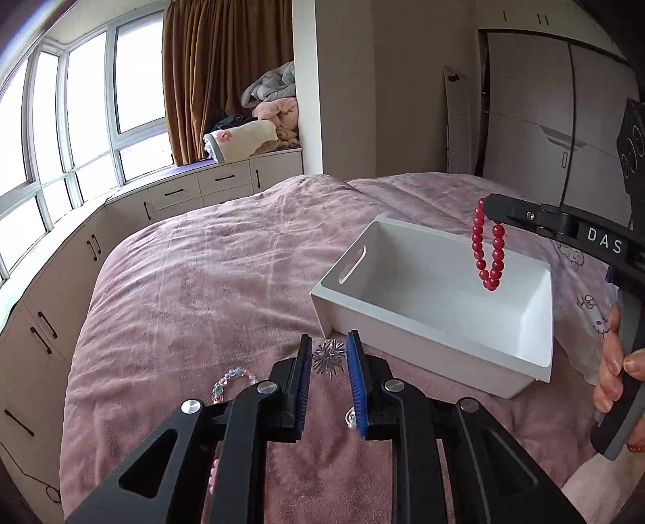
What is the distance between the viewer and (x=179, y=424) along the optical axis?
2.06 inches

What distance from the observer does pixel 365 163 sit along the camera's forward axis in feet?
4.81

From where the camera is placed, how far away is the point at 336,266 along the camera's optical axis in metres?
0.32

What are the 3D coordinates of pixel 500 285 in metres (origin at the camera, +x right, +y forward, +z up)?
(0.265, 0.307, -0.010)

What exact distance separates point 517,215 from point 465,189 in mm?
974

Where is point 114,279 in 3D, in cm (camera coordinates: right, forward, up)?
(-52.9, 45.4, -0.2)

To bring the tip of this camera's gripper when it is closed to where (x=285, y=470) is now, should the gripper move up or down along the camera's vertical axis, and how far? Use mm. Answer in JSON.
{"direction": "down", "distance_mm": 169}

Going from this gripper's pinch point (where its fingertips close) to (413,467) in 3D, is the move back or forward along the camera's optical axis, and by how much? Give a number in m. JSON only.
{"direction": "back", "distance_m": 0.088}

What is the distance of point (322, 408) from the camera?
263 mm

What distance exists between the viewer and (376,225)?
38.4 cm

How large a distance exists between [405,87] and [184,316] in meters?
1.90

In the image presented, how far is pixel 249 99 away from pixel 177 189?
0.89m

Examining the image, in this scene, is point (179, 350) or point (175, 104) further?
point (175, 104)

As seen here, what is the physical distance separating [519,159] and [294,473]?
2562mm

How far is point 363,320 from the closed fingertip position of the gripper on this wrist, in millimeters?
166

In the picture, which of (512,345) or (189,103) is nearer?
(512,345)

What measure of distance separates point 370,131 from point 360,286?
53.07 inches

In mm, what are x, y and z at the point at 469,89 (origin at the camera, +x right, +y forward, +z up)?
(1333, 1494, 1751)

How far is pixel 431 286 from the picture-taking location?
38.8 cm

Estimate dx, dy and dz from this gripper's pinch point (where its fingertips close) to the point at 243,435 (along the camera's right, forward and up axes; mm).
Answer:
(-21, -78, -6)

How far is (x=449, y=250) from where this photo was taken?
1.091 ft

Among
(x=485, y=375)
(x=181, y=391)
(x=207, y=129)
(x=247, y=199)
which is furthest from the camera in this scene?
(x=207, y=129)

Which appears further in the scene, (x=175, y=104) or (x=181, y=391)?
(x=175, y=104)

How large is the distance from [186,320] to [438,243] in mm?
418

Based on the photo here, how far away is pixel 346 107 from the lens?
119.1cm

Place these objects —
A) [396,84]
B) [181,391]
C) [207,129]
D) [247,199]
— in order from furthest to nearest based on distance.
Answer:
[207,129] → [396,84] → [247,199] → [181,391]

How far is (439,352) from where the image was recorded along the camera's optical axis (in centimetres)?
24.1
